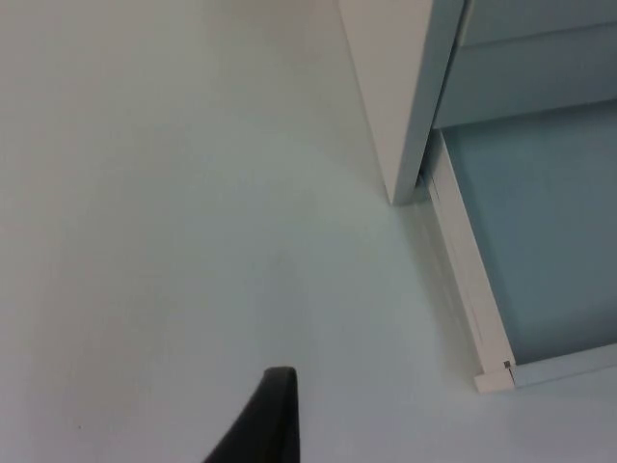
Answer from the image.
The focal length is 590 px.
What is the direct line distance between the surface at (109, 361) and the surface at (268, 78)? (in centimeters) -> Close to 26.5 cm.
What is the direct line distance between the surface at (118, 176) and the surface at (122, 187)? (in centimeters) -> Close to 1.2 cm.
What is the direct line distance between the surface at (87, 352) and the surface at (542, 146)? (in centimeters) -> Close to 37.0 cm.
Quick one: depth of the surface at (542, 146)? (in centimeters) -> Roughly 46.1 cm from the viewpoint.
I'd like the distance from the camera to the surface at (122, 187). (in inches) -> Approximately 18.5 in.
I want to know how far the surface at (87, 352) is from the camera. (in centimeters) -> Somewhere near 41.5 cm.
